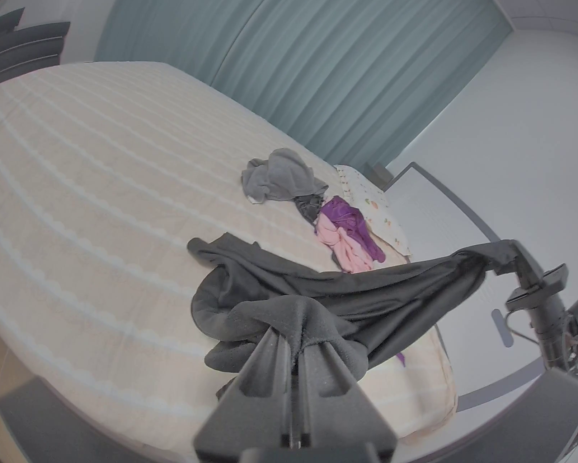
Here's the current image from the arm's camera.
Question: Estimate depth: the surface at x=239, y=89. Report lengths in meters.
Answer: ~1.283 m

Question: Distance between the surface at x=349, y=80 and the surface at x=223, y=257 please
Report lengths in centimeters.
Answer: ~160.9 cm

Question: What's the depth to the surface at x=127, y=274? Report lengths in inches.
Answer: ~8.0 in

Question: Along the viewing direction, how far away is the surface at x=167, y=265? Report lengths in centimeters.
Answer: ~24.8 cm

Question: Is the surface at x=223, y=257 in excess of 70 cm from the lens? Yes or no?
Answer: No

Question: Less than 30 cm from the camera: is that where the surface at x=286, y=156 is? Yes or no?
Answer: No

